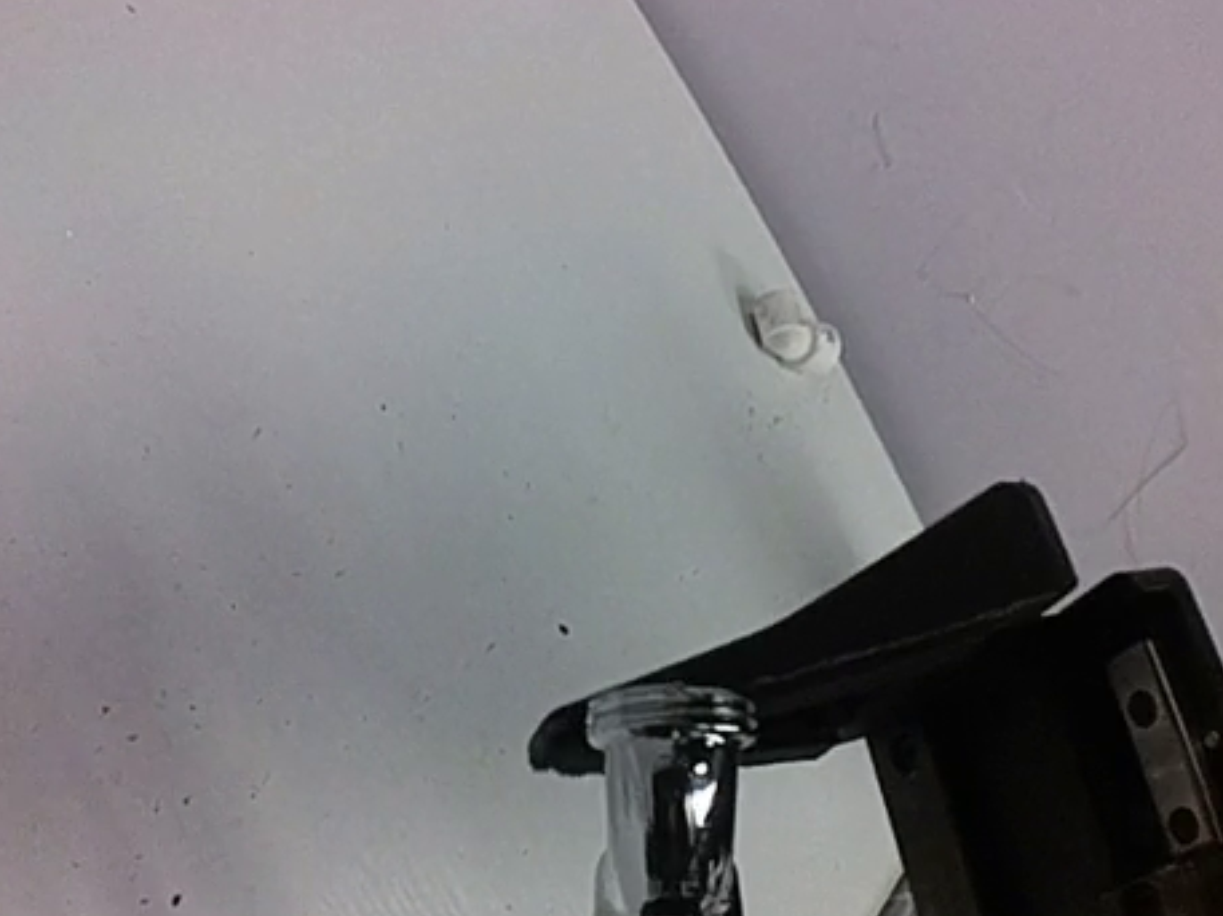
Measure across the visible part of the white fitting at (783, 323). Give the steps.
Real size ≈ 7.2 cm
Endpoints: (758, 298), (830, 370)
Size in the image = √((830 - 758)² + (370 - 298)²) = 102 px
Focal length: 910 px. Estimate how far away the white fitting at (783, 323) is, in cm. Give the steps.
Distance from the camera = focal length · real size / size in the image = 910 · 7.2 / 102 = 64.2 cm
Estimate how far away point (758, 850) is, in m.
0.444
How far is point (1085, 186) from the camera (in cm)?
59.9
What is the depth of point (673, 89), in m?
0.685
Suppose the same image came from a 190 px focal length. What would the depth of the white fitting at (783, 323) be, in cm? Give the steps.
Distance from the camera = focal length · real size / size in the image = 190 · 7.2 / 102 = 13.4 cm
